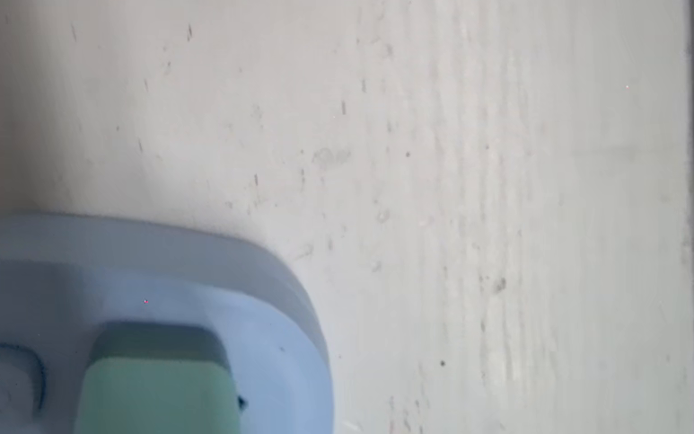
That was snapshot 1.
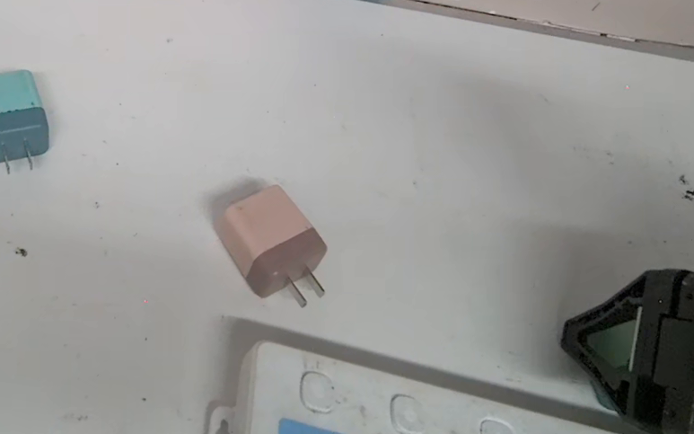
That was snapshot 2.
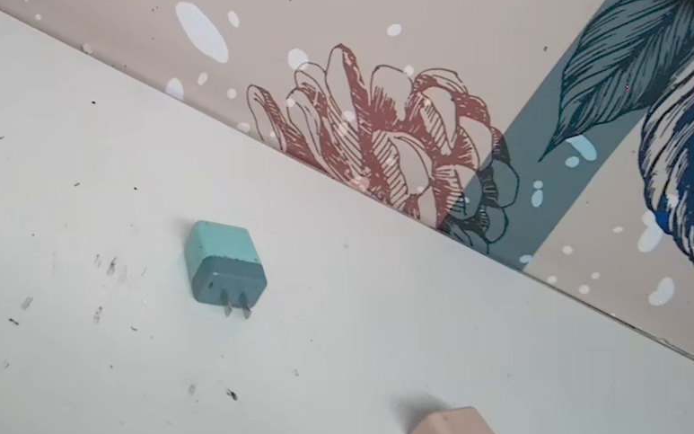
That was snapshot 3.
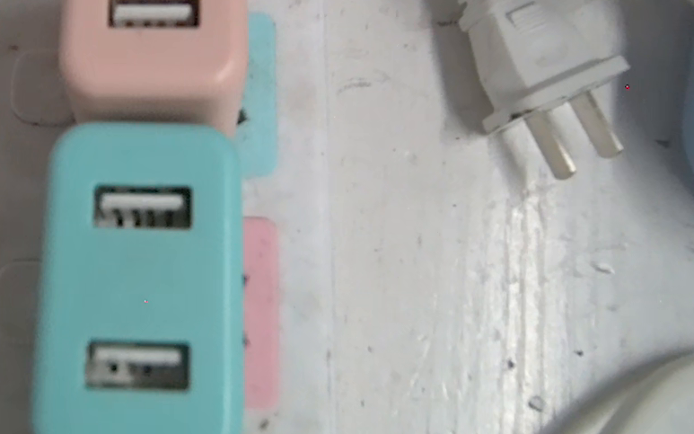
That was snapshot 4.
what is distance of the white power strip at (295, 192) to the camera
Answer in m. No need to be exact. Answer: roughly 0.13 meters
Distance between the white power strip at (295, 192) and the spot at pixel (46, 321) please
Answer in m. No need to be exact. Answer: roughly 0.07 meters
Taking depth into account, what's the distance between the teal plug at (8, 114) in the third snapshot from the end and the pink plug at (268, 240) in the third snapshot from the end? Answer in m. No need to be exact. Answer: roughly 0.16 meters
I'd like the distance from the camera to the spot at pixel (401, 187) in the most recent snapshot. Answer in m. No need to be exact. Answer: roughly 0.16 meters
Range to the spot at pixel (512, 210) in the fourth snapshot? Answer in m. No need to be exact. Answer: roughly 0.17 meters
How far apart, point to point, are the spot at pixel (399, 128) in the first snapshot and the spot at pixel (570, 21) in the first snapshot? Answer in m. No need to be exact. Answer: roughly 0.04 meters
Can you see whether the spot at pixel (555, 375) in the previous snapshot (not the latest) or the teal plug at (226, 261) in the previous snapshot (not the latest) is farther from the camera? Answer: the spot at pixel (555, 375) in the previous snapshot (not the latest)
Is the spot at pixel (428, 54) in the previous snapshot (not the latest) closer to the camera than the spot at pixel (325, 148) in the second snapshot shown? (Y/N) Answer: N
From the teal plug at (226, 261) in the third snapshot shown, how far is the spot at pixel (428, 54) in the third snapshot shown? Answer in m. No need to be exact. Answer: roughly 0.29 meters
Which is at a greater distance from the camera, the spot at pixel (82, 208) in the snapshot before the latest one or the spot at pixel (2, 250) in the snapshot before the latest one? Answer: the spot at pixel (82, 208) in the snapshot before the latest one
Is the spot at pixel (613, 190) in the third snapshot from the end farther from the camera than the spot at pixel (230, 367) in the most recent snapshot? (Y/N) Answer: Y
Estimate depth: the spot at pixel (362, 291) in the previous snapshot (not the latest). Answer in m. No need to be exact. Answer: roughly 0.47 meters
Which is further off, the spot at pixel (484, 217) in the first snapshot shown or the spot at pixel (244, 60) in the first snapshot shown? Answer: the spot at pixel (484, 217) in the first snapshot shown
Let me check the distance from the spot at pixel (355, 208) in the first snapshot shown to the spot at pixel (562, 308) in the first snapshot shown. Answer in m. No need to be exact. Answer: roughly 0.05 meters
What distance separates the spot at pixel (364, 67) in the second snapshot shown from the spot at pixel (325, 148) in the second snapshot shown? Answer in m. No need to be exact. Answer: roughly 0.09 meters
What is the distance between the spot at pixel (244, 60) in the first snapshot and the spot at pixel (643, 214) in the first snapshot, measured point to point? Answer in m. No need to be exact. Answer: roughly 0.09 meters
